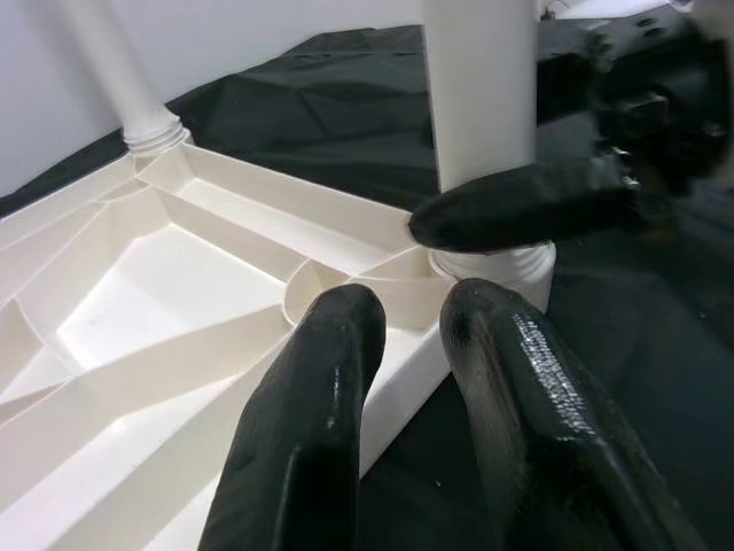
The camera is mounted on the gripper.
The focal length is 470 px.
Give me the range from the camera to the surface at [477, 351]. Report lengths in cm. Roughly is fine. It's roughly 8 cm from the lens.
Give me the range from the camera to the surface at [396, 286]. Report lengths in cm. Roughly is fine. It's roughly 22 cm from the lens.
Give me the range from the camera to the surface at [493, 68]. Report lengths in cm. Roughly is fine. It's roughly 15 cm from the lens.
Give me the range from the camera to the surface at [131, 59]. Report lengths in cm. Roughly is fine. It's roughly 36 cm from the lens.
